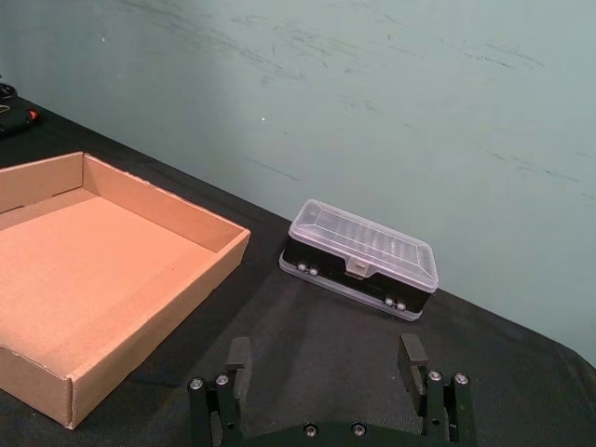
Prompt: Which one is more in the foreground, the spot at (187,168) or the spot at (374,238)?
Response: spot at (374,238)

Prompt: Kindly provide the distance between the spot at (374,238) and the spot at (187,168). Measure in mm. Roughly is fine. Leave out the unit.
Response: 563

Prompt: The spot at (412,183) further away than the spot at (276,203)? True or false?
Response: False.

